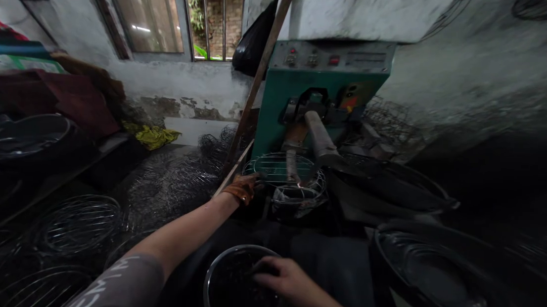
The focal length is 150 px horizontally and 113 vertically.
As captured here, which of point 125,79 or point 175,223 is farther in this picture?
point 125,79

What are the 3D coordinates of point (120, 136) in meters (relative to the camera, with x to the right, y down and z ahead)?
(-1.229, -0.202, 0.993)

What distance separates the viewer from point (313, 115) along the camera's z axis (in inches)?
20.97

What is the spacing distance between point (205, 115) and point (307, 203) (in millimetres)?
1275

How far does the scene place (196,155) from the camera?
55.76 inches

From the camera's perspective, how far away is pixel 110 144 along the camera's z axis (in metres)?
0.853

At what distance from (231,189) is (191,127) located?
4.540ft

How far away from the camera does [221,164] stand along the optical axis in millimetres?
952

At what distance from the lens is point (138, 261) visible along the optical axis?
0.536 ft

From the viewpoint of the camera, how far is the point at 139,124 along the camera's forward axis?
138.7 centimetres

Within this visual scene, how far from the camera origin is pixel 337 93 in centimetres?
60.7

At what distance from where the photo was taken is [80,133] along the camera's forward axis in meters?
0.633

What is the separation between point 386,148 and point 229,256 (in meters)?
0.552

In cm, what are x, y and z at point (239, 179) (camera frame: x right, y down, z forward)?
(-8.8, 8.9, 38.4)

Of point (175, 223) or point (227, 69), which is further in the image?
point (227, 69)

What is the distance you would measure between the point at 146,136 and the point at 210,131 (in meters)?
0.610

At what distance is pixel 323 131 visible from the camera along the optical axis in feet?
1.405

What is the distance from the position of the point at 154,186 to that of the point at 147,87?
3.661 ft

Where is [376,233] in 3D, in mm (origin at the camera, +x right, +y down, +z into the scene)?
(367, 399, 676)

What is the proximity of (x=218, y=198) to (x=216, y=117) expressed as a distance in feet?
4.302
